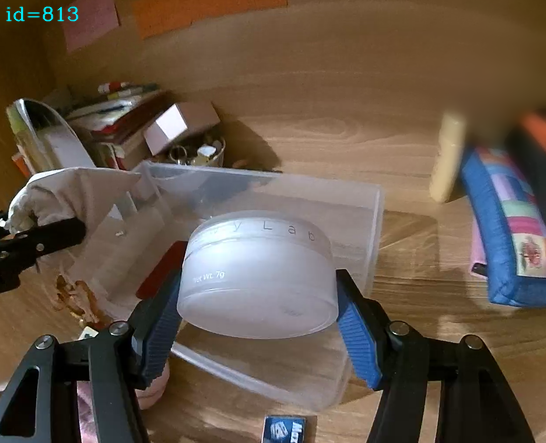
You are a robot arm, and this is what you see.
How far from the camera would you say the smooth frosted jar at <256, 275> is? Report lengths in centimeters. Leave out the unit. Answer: 8.8
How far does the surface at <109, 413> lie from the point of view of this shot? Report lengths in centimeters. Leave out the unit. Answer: 4.1
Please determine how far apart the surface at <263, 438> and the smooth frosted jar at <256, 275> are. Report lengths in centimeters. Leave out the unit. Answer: 13.2
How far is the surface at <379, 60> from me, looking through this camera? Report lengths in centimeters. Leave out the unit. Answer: 23.1
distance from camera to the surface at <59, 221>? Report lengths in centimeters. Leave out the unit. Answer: 13.6
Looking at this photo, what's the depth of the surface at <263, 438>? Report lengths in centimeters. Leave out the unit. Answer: 13.4
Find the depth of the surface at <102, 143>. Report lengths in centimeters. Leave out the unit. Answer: 27.8
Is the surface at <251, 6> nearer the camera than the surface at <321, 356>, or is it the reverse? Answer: surface at <321, 356>
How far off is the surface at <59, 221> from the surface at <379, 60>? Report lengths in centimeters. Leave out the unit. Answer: 31.8
